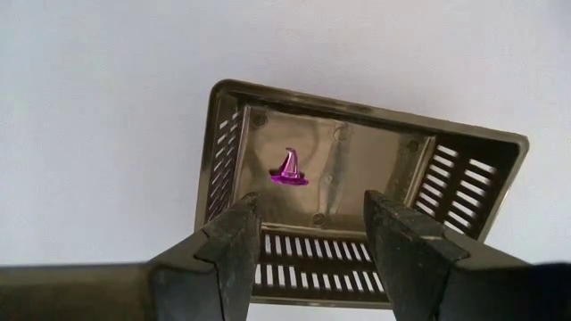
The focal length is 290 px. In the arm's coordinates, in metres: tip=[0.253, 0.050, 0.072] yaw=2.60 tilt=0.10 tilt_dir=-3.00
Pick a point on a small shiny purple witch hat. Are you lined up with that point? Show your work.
Small shiny purple witch hat: at (286, 175)
Where the gripper would land: (292, 157)
Error right in the image ~ -0.004 m
Error up in the image ~ -0.011 m
Image right, in the arm's axes = (cos(yaw), sin(yaw)) = (cos(2.60), sin(2.60)) = (-0.857, 0.516)
Image up, in the arm's axes = (-sin(yaw), cos(yaw)) = (-0.516, -0.857)
Move = error right * image right + error up * image up = -0.004 * (-0.857, 0.516) + (-0.011) * (-0.516, -0.857) = (0.009, 0.007) m
Goal = tip + move = (0.253, 0.050) + (0.009, 0.007) = (0.262, 0.057) m
Distance to move = sqrt(0.009**2 + 0.007**2) = 0.011 m
Lined up (within 0.02 m)? 0.011 < 0.02, so yes
